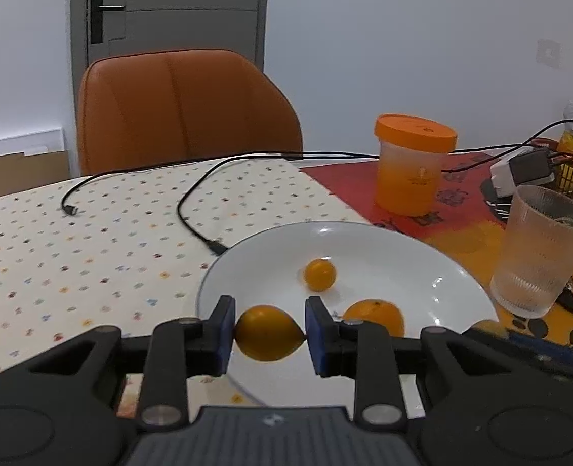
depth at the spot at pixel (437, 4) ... 30.2 in.
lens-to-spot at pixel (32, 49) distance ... 44.9 in.
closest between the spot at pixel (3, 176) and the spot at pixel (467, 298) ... The spot at pixel (467, 298).
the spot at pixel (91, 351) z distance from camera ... 3.1 in.
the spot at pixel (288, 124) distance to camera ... 29.7 in.
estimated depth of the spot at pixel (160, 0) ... 51.1 in.
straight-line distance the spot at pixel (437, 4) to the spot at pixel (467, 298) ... 33.0 in.
